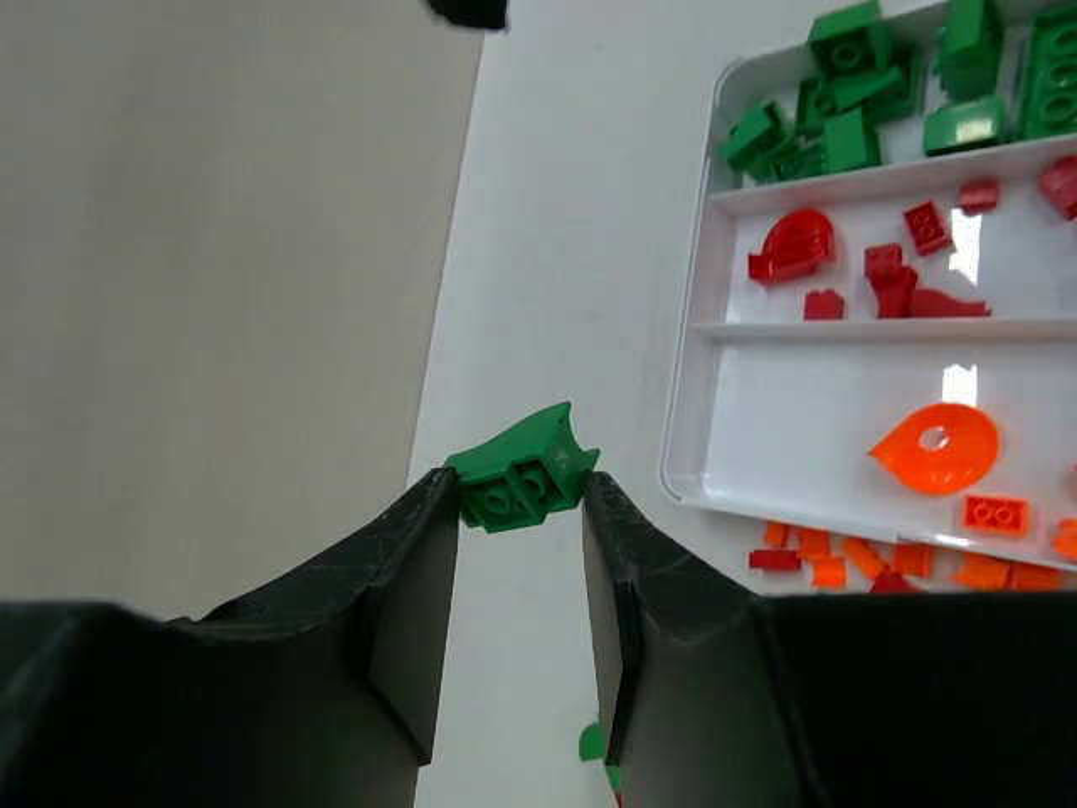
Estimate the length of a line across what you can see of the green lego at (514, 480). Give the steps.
True span: about 3.0 cm
Endpoints: (461, 507), (580, 447)
Span in pixels = sqrt((580 - 461)^2 + (507 - 447)^2) = 133 px
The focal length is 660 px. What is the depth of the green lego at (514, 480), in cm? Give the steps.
Depth = focal length * true span / span in pixels = 660 * 3.0 / 133 = 14.9 cm
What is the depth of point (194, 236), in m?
0.480
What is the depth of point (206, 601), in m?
0.501
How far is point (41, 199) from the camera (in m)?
0.413
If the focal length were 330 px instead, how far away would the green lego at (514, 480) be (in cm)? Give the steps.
Depth = focal length * true span / span in pixels = 330 * 3.0 / 133 = 7.4 cm
